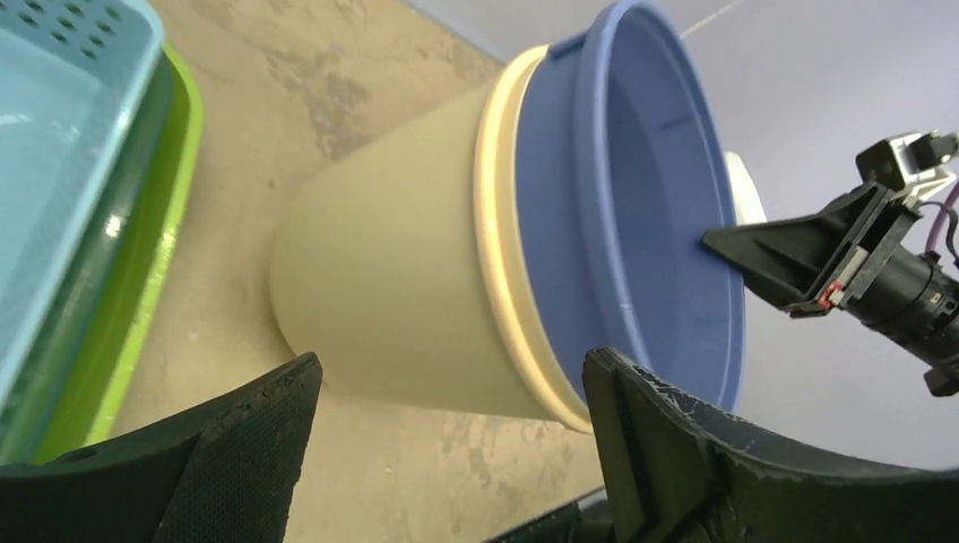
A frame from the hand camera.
### how much do we shift the wrist sideways to center the fingers on the green tray at pixel (94, 390)
Reply in plain English.
Probably 203 millimeters left.

### How far must I translate sideways so my jaws align with the perforated blue basket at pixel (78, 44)? Reply in plain English.
Roughly 241 millimeters left.

### Distance the end effector must still advance to come level with the blue bucket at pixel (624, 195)? Reply in plain English.
Estimated 224 millimeters.

### How much more must the gripper move forward for its fingers to be level with the green tray at pixel (94, 390)? Reply in plain English.
47 millimeters in the pointing direction.

### If we only count the gripper's forward direction, how far is the perforated blue basket from the fingertips? Reply in plain English.
About 221 millimeters, forward only.

### For the blue bucket, what's the left/right correction for the gripper? Reply in plain English.
It comes to 117 millimeters right.

